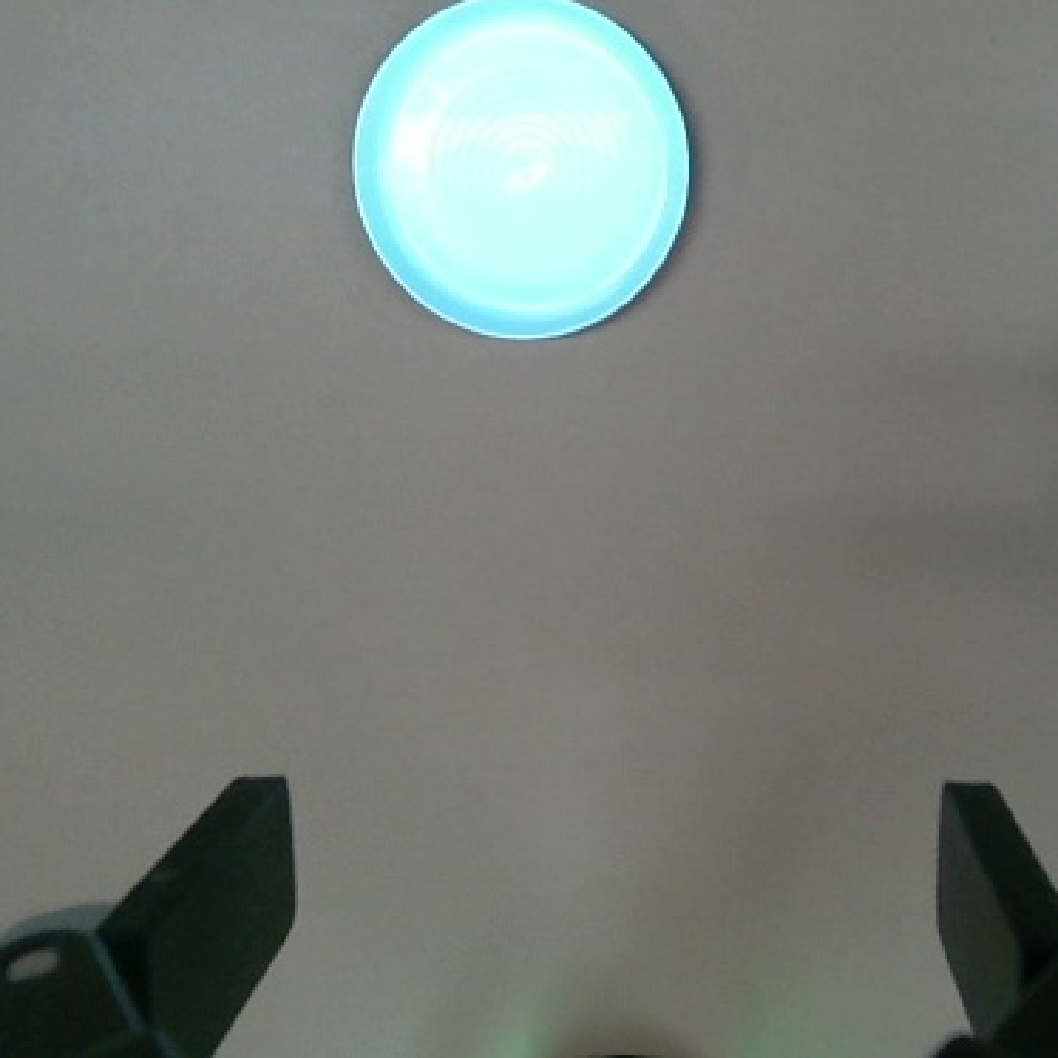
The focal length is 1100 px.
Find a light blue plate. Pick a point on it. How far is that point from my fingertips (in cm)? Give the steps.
Where the fingertips would meet: pixel (614, 845), depth ≈ 16.4 cm
Light blue plate: pixel (520, 140), depth ≈ 60.1 cm
Ahead = object depth − fingertip depth = 60.1 − 16.4 = 43.7 cm
Right of the fingertips ≈ -7.9 cm
Down from the fingertips ≈ -22.0 cm
Distance = √(ahead² + right² + down²) = √(43.7² + (-7.9)² + (-22.0)²) = 49.6 cm
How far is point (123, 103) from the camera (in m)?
0.614
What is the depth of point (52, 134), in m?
0.618
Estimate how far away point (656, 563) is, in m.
0.650
